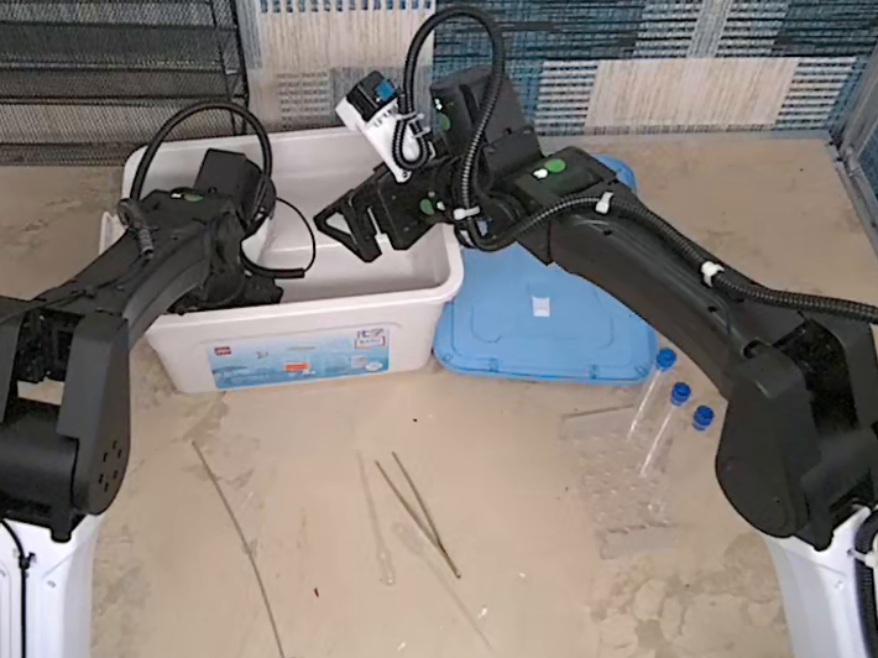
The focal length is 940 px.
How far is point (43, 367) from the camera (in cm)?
61.4
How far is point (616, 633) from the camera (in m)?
0.847
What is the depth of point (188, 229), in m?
0.734
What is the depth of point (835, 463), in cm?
56.4
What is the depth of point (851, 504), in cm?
59.5
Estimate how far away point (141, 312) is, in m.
0.663
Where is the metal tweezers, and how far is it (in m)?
(432, 532), 0.901 m
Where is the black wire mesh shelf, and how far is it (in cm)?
(32, 14), 110.9 cm
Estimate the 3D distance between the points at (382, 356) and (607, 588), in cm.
30.7
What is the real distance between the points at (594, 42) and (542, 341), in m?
0.393
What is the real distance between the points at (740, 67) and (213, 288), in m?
0.762
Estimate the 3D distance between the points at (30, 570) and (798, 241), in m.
0.950
